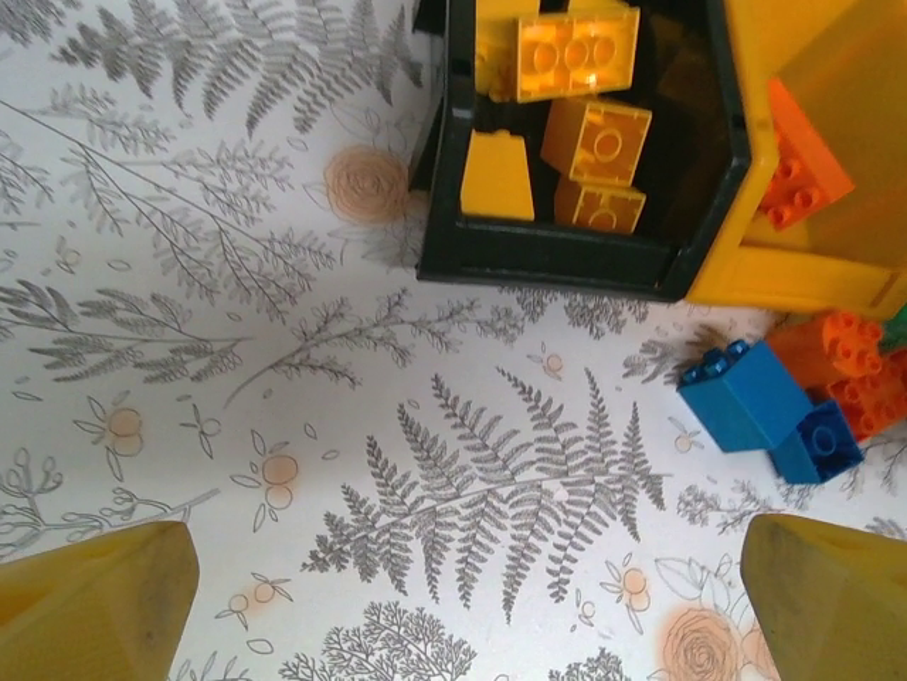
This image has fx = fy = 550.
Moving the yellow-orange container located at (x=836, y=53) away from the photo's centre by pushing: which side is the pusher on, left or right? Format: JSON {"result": "left"}
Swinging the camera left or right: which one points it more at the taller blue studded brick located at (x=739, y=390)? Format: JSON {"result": "right"}
